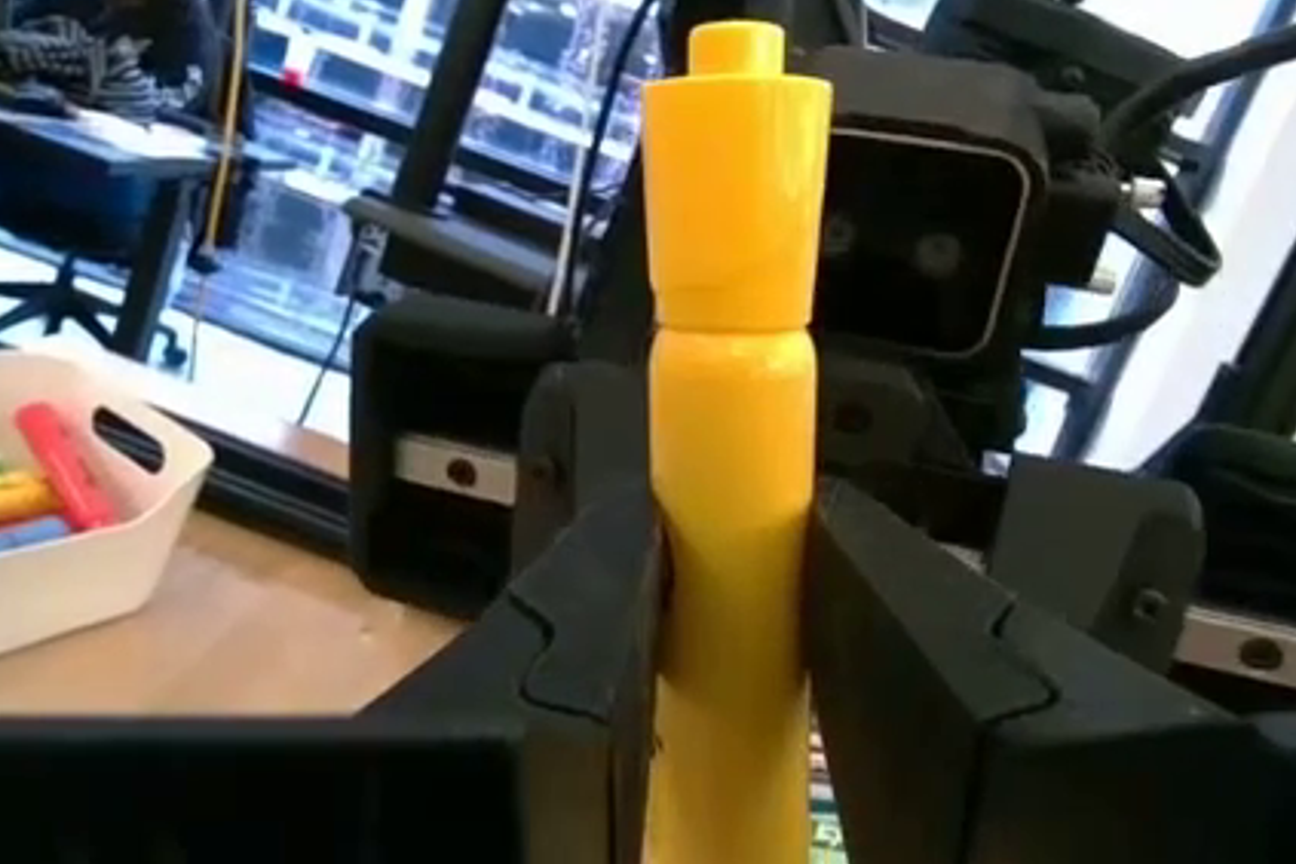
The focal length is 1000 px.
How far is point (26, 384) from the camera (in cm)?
51.5
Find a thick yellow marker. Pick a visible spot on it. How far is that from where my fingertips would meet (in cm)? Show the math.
Where the fingertips would meet: pixel (729, 526), depth ≈ 11.0 cm
Thick yellow marker: pixel (733, 117), depth ≈ 8.8 cm
Forward = object depth - fingertip depth = 8.8 - 11.0 = -2.2 cm
Right of the fingertips ≈ -0.2 cm
Down from the fingertips ≈ -4.0 cm
Distance = √(forward² + right² + down²) = √((-2.2)² + (-0.2)² + (-4.0)²) = 4.6 cm
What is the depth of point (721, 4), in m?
0.447
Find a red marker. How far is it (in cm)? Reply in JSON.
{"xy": [47, 433], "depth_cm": 50.9}
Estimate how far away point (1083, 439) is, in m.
3.126
